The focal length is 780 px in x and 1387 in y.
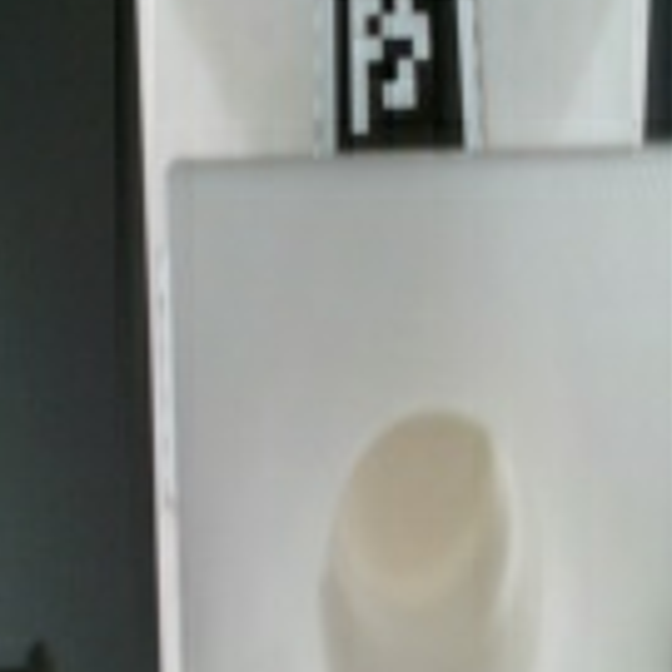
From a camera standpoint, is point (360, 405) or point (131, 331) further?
point (131, 331)

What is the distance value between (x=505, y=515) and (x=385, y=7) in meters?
0.052

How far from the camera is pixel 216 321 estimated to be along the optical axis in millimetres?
83

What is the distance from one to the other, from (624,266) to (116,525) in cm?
10.5

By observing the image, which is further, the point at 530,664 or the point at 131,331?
the point at 131,331

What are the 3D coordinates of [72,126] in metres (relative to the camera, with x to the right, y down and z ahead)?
(-0.048, -0.021, 0.143)

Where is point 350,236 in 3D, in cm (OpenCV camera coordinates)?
(0.2, -0.6, 8.2)

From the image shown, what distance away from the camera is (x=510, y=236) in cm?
8.2

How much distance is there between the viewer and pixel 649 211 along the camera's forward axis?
0.081 meters

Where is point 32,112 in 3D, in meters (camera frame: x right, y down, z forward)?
(-0.054, -0.023, 0.143)

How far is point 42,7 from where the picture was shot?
0.141 m

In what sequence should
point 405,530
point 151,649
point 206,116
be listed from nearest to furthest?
1. point 405,530
2. point 206,116
3. point 151,649

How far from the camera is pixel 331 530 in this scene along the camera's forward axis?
0.283ft

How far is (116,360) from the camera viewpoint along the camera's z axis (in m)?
0.149

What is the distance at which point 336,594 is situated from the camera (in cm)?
9.4

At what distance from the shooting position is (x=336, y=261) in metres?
0.082

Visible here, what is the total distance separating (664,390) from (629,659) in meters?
0.018

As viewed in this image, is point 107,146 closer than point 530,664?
No

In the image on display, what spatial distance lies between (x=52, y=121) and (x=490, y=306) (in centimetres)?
9.3

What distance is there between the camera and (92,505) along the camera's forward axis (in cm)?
15.3

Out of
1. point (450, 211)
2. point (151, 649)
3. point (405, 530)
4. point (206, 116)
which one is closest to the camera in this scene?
point (450, 211)

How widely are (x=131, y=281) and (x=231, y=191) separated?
7.2 cm
